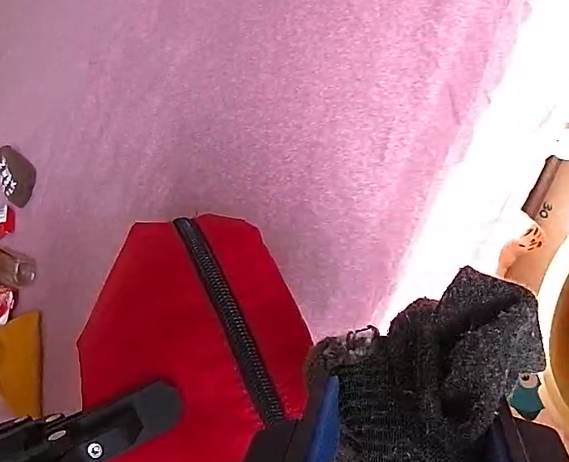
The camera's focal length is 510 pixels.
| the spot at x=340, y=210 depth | 307 mm. |
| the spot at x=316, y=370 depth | 121 mm. |
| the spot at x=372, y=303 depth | 332 mm. |
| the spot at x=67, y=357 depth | 466 mm. |
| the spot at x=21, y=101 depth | 631 mm. |
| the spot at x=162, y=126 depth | 398 mm. |
